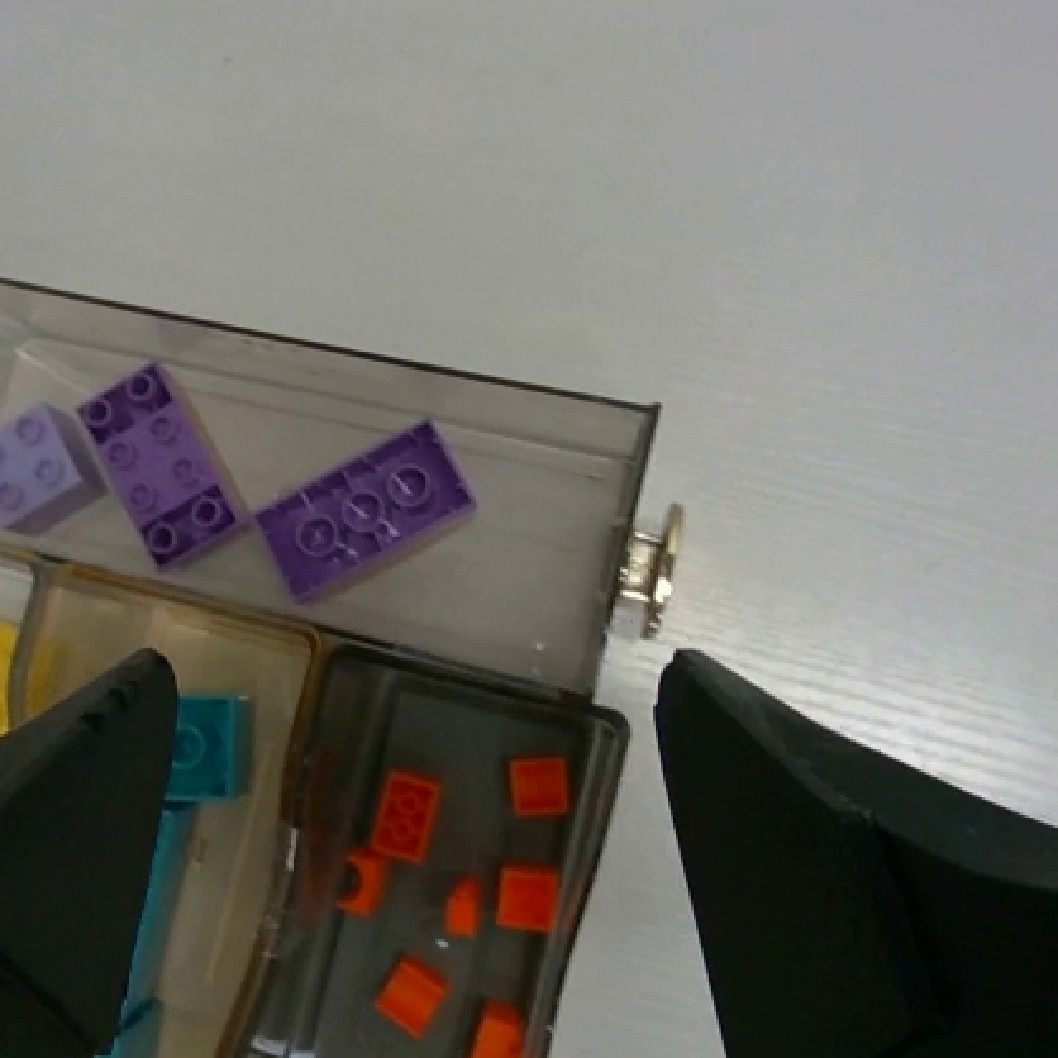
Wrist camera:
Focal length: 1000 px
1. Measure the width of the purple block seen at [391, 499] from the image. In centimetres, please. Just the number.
3.2
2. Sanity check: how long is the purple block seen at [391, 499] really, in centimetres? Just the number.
6.2
